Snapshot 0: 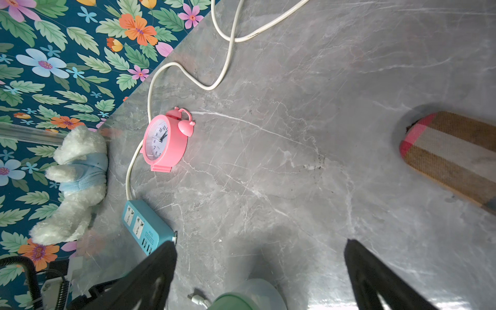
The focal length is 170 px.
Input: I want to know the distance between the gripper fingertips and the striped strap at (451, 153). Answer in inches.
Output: roughly 7.2 in
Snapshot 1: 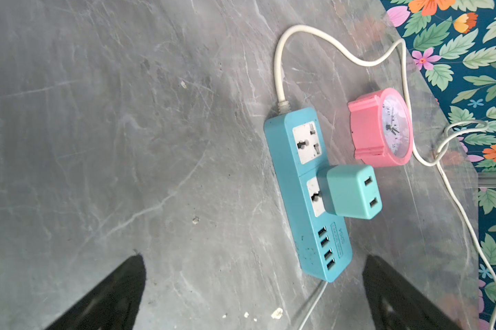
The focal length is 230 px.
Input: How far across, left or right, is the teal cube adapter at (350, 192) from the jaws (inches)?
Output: 3.2 in right
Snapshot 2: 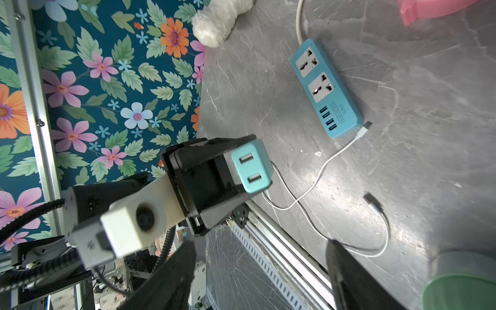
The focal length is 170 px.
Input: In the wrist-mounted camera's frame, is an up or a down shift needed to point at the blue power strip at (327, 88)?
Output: up
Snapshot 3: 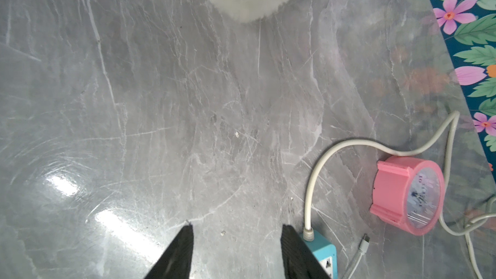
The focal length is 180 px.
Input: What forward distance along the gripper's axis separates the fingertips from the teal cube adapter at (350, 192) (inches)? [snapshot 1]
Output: roughly 3.9 in
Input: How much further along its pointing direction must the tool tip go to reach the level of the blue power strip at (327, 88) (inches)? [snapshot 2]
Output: roughly 9.0 in
